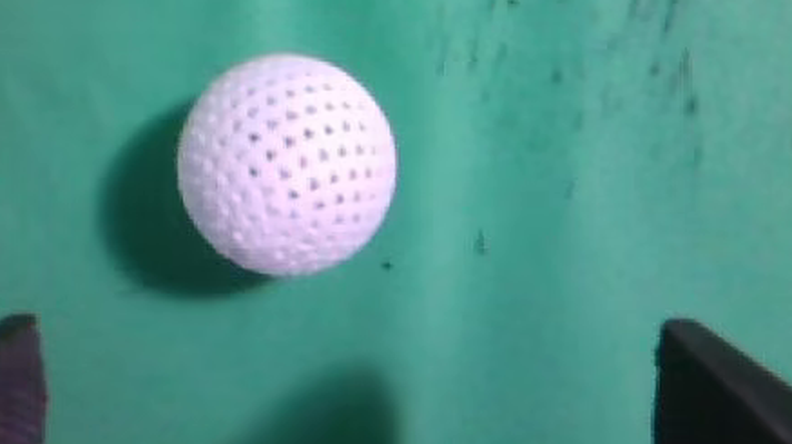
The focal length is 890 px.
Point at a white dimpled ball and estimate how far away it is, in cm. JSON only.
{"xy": [287, 162], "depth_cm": 15.1}
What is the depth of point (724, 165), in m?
0.188
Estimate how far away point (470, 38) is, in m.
0.190
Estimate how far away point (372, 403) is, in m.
0.189
